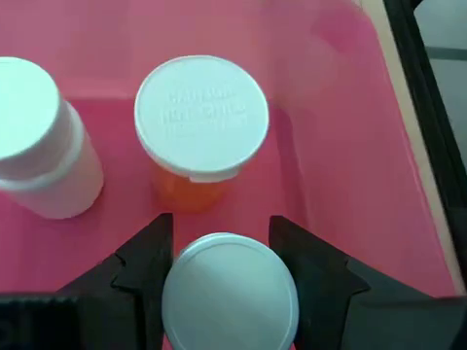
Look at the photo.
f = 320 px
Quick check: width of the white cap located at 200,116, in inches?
1.7 in
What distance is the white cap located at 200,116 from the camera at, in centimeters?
9.8 cm
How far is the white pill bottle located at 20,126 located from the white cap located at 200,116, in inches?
2.1 in
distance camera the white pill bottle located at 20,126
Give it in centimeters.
8.9 cm
